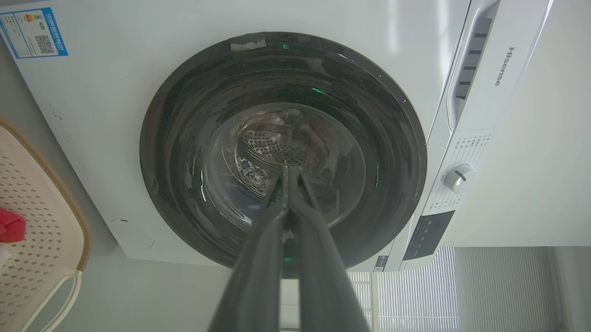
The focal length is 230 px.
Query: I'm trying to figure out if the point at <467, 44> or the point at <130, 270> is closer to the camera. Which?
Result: The point at <467, 44>
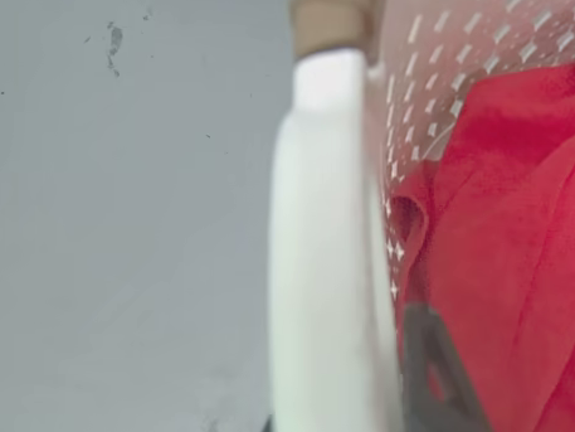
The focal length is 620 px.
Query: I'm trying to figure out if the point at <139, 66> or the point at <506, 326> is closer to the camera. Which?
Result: The point at <506, 326>
